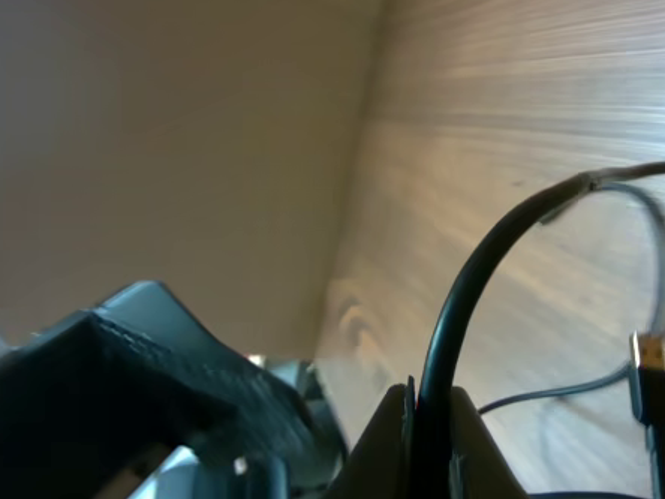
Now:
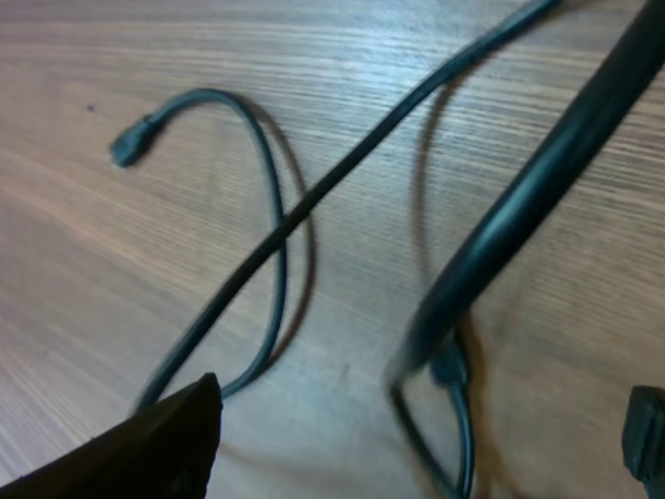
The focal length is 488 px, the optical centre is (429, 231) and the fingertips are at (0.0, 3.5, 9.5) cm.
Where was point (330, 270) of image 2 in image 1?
out of view
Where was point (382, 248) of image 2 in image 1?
out of view
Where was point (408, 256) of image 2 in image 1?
out of view
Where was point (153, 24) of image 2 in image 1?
[574, 137]
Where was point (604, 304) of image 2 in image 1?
out of view
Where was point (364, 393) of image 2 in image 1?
out of view
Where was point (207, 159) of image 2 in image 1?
[602, 228]
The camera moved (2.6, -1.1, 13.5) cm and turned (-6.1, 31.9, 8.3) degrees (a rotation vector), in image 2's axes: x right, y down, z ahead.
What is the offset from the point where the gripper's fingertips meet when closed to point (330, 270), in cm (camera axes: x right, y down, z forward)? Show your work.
In image 1: out of view, so can't triangulate
Depth ≈ 21.2 cm
Right of the camera = (x - centre x) * depth / focal length = (330 - 429) * 21.2 / 488 = -4.3 cm
Down from the camera = (y - centre y) * depth / focal length = (270 - 231) * 21.2 / 488 = 1.7 cm
Offset = (right, down, depth) - fingertips = (-4.3, 1.7, 21.2) - (0.0, 3.5, 9.5) = (-4.3, -1.8, 11.7) cm
Is that point where the fingertips would close? no
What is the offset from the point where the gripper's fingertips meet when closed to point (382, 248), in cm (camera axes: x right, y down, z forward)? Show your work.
In image 1: out of view, so can't triangulate
Depth ≈ 19.8 cm
Right of the camera = (x - centre x) * depth / focal length = (382 - 429) * 19.8 / 488 = -1.9 cm
Down from the camera = (y - centre y) * depth / focal length = (248 - 231) * 19.8 / 488 = 0.7 cm
Offset = (right, down, depth) - fingertips = (-1.9, 0.7, 19.8) - (0.0, 3.5, 9.5) = (-1.9, -2.8, 10.3) cm
Is that point where the fingertips would close? no
